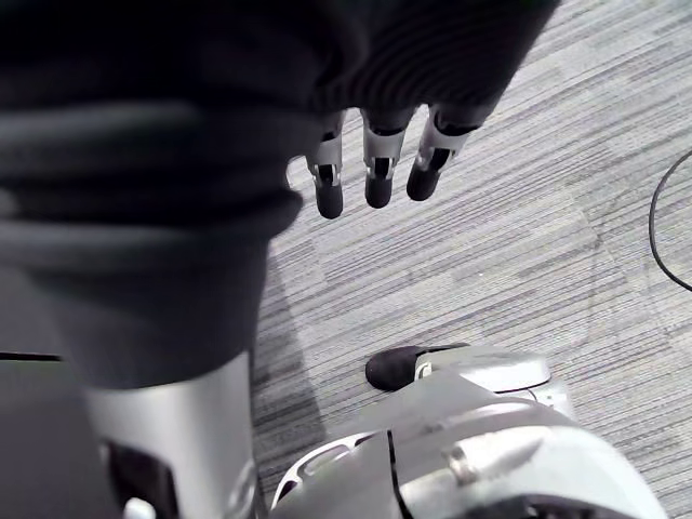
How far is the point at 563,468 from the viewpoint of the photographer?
97mm

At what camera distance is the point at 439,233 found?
2.240 feet

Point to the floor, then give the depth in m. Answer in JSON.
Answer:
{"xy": [518, 248], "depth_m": 0.637}

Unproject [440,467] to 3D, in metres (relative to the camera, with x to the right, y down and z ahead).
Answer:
(0.033, 0.062, 0.104)

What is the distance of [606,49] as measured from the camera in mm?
690

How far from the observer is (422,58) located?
0.222 feet

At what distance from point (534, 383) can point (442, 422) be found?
0.242 meters

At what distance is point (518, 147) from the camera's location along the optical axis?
687mm

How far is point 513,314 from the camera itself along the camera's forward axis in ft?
1.995

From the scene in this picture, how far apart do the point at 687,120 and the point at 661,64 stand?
14.0 centimetres

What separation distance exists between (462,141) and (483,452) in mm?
111

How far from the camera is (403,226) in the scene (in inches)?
27.76

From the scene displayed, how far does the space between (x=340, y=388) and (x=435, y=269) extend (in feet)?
1.001

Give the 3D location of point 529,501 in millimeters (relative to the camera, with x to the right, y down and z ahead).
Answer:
(53, 63, 90)

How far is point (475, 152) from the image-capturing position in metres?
0.708

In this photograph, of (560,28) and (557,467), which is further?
(560,28)

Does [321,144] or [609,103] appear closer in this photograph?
[321,144]
